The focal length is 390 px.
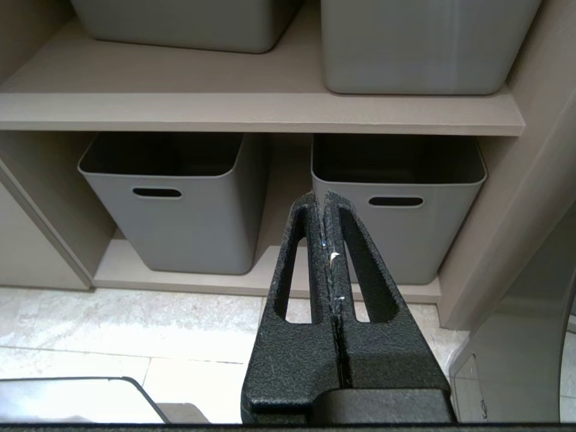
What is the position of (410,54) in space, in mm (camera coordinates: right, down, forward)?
(141, -186, 444)

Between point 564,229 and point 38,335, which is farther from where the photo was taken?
point 38,335

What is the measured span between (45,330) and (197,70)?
606 mm

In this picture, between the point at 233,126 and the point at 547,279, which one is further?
the point at 233,126

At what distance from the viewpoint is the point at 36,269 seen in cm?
76.5

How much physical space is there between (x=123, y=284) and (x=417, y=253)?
1.944 ft

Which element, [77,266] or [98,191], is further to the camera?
[77,266]

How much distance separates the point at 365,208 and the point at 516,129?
22.3cm

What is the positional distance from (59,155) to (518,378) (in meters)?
0.771

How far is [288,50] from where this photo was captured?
1.933ft

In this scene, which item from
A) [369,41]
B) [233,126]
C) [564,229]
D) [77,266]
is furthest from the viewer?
[77,266]

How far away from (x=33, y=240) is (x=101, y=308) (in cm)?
20.0

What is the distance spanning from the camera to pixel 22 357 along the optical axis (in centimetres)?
74.4

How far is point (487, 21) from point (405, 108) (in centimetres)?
12.3

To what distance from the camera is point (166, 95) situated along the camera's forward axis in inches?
20.96

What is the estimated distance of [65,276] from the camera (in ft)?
2.548

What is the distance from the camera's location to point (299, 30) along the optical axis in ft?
2.062

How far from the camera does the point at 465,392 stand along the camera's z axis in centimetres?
59.2

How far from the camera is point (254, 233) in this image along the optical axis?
764 millimetres

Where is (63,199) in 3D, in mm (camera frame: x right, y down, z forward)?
(-408, -30, 704)

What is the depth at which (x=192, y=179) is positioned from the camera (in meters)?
0.580

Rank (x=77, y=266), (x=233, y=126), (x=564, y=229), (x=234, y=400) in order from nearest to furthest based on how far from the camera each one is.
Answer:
1. (x=564, y=229)
2. (x=233, y=126)
3. (x=234, y=400)
4. (x=77, y=266)

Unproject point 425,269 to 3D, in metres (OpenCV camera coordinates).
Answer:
(0.254, 0.098, 0.714)
